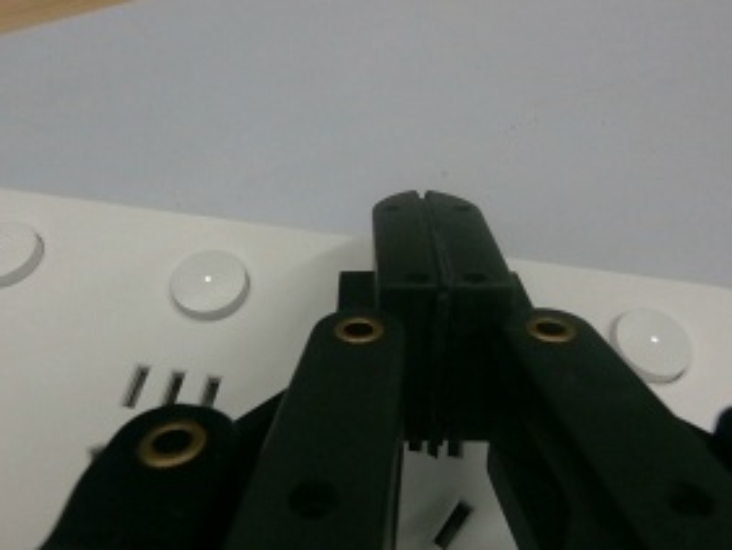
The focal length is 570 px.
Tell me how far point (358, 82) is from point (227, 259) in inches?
4.43

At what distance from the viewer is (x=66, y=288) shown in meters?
0.109

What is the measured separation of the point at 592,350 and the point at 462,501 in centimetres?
3.3

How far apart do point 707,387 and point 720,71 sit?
164 mm

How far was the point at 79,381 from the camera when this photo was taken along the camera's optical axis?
9.9cm

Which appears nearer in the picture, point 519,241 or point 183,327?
point 183,327

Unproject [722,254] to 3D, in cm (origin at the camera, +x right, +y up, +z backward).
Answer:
(10.4, 0.6, -16.0)

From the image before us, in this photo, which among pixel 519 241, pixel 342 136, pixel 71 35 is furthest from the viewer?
pixel 71 35

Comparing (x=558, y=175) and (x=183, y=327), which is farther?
(x=558, y=175)

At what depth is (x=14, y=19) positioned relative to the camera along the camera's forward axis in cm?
24.7

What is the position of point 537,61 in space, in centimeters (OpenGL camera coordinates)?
(6.5, 8.1, -21.1)

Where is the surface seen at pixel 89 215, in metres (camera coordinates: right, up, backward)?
(-0.058, 0.013, -0.120)

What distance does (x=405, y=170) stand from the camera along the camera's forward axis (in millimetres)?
176

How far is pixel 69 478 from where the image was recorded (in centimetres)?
9.0

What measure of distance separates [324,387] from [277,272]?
0.051 meters

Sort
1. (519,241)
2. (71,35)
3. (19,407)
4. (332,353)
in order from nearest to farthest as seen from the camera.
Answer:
(332,353) → (19,407) → (519,241) → (71,35)

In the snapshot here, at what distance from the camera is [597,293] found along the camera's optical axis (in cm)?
11.1

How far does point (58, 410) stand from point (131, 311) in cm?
2.1

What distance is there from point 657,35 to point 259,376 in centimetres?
21.7

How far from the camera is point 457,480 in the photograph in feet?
0.272

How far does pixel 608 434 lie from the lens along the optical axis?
0.058 meters

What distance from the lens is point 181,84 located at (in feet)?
0.645

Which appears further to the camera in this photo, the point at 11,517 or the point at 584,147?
the point at 584,147
